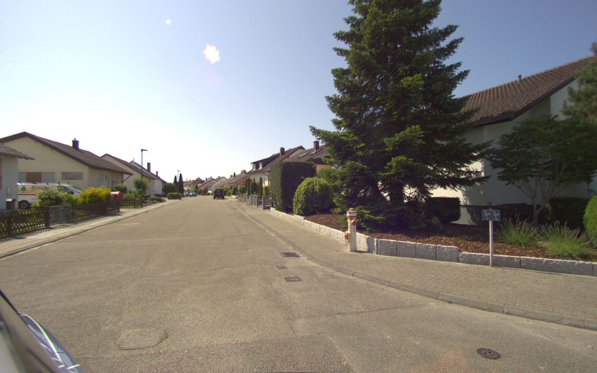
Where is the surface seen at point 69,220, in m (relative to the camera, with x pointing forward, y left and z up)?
(15.09, 10.94, -1.66)

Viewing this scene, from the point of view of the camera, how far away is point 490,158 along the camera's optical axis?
9.52 metres

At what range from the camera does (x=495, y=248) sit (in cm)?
654

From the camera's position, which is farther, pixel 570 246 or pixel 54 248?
pixel 54 248

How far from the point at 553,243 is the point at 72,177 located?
114ft

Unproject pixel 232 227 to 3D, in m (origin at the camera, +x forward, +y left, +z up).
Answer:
(13.30, 2.62, -1.75)

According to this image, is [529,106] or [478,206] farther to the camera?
[478,206]

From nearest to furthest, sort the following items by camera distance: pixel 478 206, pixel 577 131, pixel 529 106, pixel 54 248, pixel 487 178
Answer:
pixel 577 131
pixel 54 248
pixel 487 178
pixel 529 106
pixel 478 206

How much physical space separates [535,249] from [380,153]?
182 inches

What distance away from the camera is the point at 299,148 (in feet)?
180

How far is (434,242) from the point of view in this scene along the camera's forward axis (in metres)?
7.33

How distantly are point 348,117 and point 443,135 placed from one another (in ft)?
10.1

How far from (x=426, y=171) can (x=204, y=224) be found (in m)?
9.95

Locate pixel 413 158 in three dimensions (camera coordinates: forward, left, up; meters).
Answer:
(8.80, -3.40, 0.74)

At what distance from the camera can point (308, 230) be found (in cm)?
1183

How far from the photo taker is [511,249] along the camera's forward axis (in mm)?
6564

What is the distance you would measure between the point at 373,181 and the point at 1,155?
1864 cm

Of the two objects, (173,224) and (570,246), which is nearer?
(570,246)

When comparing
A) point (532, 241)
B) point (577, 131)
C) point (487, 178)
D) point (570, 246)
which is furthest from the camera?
point (487, 178)

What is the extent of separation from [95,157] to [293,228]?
37323 millimetres

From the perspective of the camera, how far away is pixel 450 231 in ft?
29.5

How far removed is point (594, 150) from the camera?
7.58 meters

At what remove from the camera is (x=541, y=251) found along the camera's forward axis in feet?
20.4
